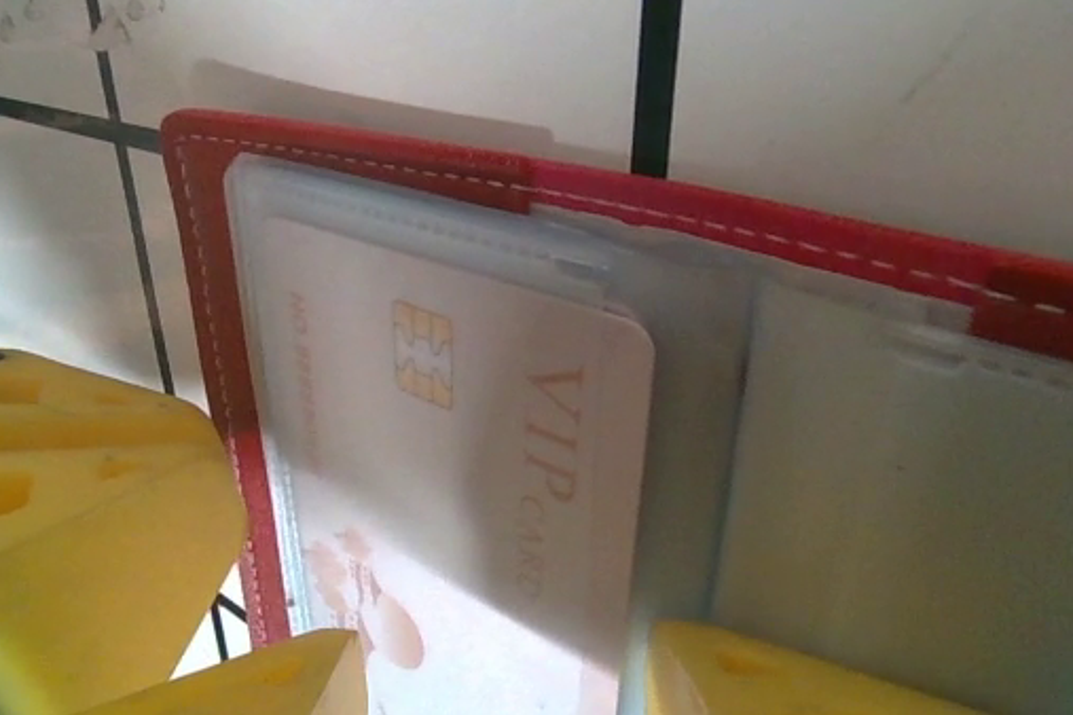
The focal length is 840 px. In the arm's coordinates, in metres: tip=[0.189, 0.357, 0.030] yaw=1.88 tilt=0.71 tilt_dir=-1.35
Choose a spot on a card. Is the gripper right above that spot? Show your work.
Card: pixel (443, 455)
Spot straight below the gripper: (542, 635)
Offset right in the image ≈ -0.014 m
Offset up in the image ≈ 0.020 m
Image right, in the arm's axes = (cos(yaw), sin(yaw)) = (cos(1.88), sin(1.88)) = (-0.304, 0.953)
Image up, in the arm's axes = (-sin(yaw), cos(yaw)) = (-0.953, -0.304)
Move = offset right · image right + offset up · image up = -0.014 · (-0.304, 0.953) + 0.020 · (-0.953, -0.304) = (-0.015, -0.019) m
Goal = tip + move = (0.189, 0.357) + (-0.015, -0.019) = (0.174, 0.338) m
Length of the move = √((-0.015)² + (-0.019)²) = 0.024 m
Lined up (within 0.02 m)? 0.024 ≥ 0.02, so no
